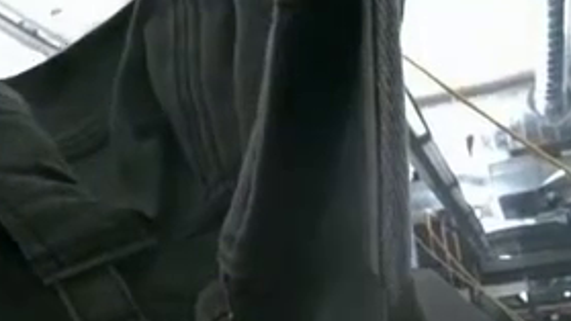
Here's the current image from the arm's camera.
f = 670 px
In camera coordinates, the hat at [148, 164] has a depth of 7.6 in.
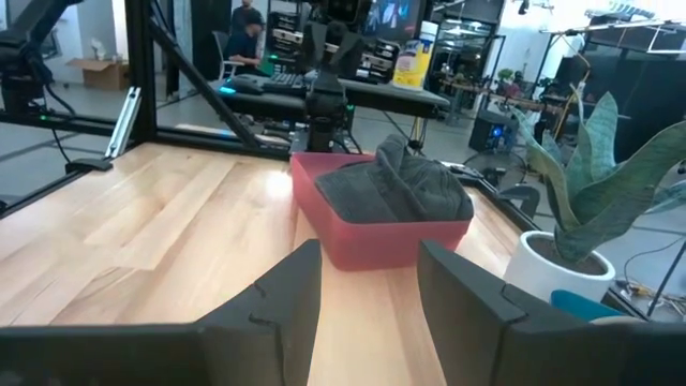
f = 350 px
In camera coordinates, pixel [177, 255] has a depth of 15.2 in.
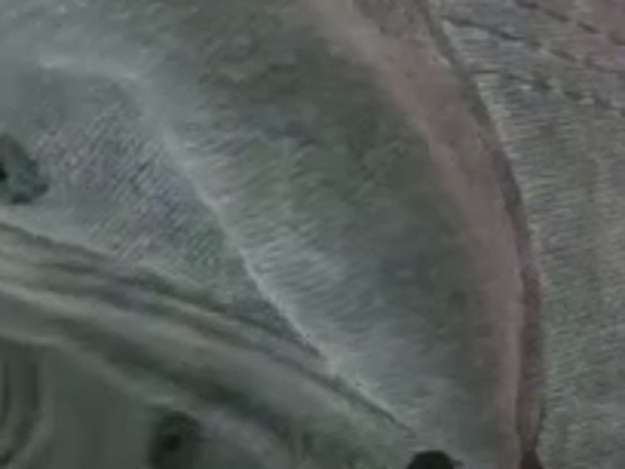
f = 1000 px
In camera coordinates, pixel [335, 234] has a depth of 3.8 in.
